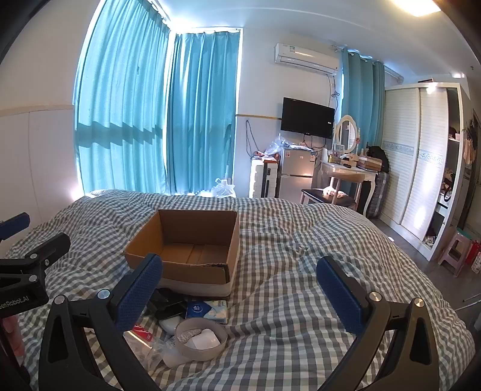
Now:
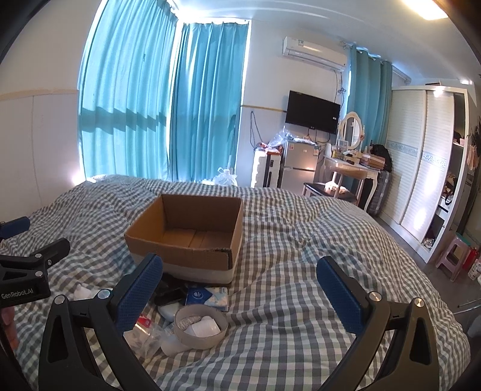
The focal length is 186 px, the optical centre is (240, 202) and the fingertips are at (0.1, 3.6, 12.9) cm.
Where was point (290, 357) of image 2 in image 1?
[287, 367]
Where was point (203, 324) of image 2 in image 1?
[203, 337]
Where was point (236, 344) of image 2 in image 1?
[235, 355]
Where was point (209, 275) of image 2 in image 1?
[207, 289]
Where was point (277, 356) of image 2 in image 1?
[275, 366]
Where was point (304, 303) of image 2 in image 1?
[302, 313]
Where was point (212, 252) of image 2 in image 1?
[208, 267]
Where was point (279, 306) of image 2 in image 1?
[277, 318]
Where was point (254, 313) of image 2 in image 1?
[252, 325]
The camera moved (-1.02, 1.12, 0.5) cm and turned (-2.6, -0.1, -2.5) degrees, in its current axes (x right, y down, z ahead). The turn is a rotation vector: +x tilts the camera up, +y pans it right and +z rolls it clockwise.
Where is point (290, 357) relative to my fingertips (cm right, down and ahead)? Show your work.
In image 1: (287, 367)
Lens distortion: too large to triangulate
Depth by eye ≈ 14.9 cm
Right of the camera ≈ 5.7 cm
Down from the camera ≈ 17.6 cm
Offset = (right, down, depth) − fingertips = (5.7, 17.6, 14.9) − (0.1, 3.6, 12.9) = (5.6, 14.0, 2.0) cm
Would closing now pinch that exact spot? no
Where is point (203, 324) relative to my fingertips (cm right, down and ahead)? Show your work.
In image 1: (203, 337)
Lens distortion: too large to triangulate
Depth by eye ≈ 23.5 cm
Right of the camera ≈ -5.7 cm
Down from the camera ≈ 18.7 cm
Offset = (right, down, depth) − fingertips = (-5.7, 18.7, 23.5) − (0.1, 3.6, 12.9) = (-5.8, 15.1, 10.6) cm
Would closing now pinch that exact spot? no
